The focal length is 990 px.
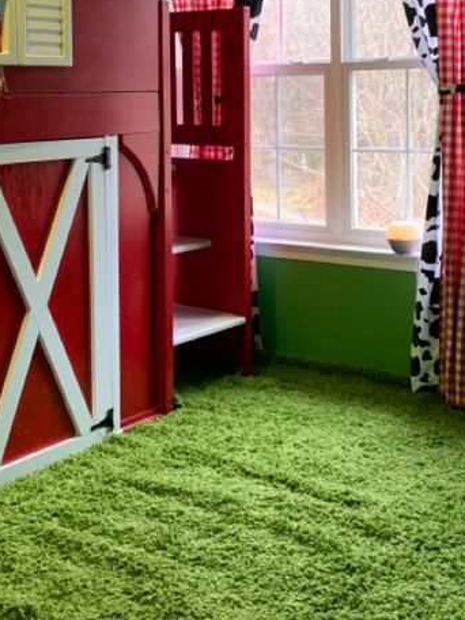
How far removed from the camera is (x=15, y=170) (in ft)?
10.3

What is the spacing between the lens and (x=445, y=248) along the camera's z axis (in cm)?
388

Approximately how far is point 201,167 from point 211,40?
1.91ft

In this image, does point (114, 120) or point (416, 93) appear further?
point (416, 93)

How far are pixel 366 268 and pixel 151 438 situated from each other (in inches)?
50.1

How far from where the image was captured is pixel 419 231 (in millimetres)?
4167

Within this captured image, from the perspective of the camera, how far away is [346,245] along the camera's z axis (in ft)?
14.5

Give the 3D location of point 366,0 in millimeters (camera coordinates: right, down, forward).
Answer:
(591, -1357, 4224)

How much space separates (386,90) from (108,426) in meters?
1.86

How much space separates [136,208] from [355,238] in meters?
1.19

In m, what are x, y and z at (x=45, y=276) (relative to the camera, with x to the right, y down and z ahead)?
(-0.61, -0.11, 3.27)

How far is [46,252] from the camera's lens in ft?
10.7

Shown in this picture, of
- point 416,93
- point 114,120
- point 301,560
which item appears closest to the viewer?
point 301,560

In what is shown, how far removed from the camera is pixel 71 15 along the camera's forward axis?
3.19 meters

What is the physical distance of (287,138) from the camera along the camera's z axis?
4565mm

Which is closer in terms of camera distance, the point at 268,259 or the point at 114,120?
the point at 114,120

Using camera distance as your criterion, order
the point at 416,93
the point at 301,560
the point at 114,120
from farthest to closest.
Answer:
the point at 416,93 → the point at 114,120 → the point at 301,560

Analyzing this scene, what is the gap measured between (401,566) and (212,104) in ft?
7.38

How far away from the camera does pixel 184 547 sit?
2836mm

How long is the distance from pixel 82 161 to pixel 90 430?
3.09ft

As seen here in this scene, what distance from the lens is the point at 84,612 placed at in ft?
8.24

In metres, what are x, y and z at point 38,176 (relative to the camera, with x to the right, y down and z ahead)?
(-0.63, -0.44, 3.21)

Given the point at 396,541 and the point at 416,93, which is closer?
the point at 396,541
